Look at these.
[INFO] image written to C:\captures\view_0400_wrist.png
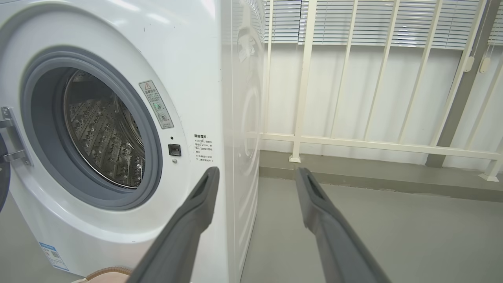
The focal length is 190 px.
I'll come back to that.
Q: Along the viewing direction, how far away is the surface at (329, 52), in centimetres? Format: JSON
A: {"answer_cm": 105.7}
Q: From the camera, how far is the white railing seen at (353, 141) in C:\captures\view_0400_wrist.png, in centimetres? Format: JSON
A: {"answer_cm": 110.9}
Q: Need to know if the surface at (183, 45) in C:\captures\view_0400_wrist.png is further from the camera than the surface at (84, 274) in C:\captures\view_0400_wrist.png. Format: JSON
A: {"answer": false}
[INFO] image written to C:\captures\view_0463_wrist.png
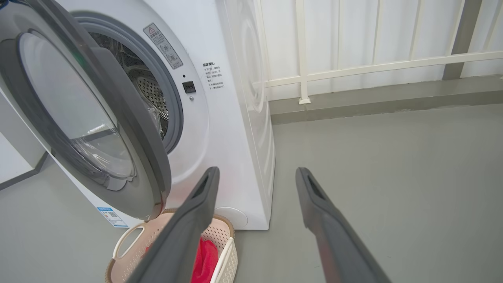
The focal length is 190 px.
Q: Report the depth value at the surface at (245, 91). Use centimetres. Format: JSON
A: {"answer_cm": 40.3}
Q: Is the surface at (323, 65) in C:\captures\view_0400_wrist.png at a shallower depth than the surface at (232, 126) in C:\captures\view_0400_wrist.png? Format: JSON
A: {"answer": false}
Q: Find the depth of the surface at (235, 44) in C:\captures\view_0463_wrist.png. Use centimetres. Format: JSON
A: {"answer_cm": 36.2}
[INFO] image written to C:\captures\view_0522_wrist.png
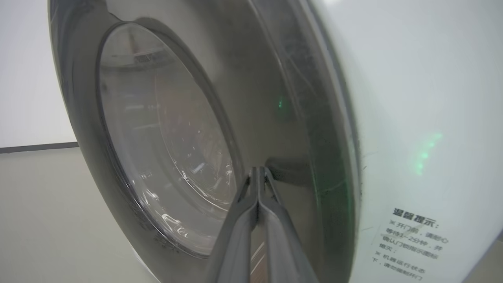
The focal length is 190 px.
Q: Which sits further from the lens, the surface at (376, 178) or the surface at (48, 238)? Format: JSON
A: {"answer": "surface at (48, 238)"}
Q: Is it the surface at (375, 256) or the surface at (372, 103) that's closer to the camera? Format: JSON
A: {"answer": "surface at (372, 103)"}
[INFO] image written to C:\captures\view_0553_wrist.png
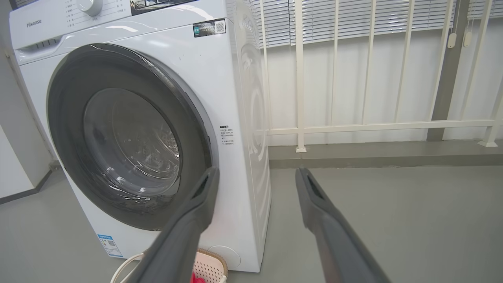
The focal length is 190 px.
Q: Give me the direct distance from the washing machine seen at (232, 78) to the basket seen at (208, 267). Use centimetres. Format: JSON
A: {"answer_cm": 50.5}
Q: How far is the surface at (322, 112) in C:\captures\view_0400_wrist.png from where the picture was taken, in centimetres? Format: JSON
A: {"answer_cm": 117.1}
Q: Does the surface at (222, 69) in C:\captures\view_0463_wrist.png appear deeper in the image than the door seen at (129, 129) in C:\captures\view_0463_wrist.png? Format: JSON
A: {"answer": true}
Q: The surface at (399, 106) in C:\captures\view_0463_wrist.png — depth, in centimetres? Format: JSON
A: {"answer_cm": 106.9}
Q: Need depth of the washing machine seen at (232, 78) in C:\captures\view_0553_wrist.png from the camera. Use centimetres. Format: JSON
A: {"answer_cm": 40.1}
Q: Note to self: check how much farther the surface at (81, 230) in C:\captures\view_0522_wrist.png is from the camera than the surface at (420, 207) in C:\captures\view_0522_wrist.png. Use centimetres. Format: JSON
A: {"answer_cm": 60.6}
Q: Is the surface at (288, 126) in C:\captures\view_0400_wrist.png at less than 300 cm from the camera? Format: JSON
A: {"answer": true}
